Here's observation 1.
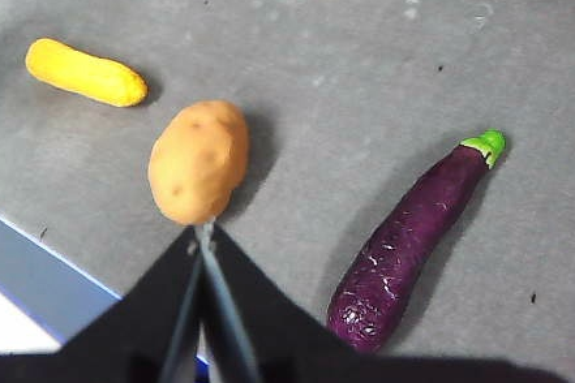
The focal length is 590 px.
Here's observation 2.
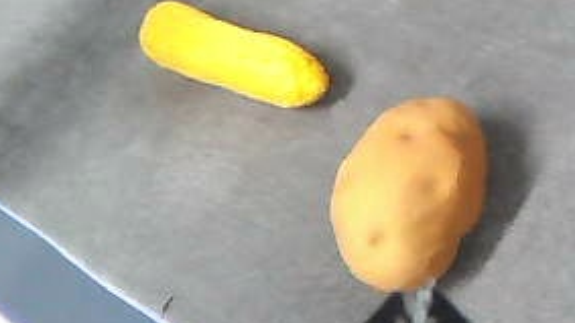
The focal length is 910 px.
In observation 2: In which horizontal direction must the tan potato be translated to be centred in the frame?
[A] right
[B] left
[B] left
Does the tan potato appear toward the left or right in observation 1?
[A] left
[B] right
[A] left
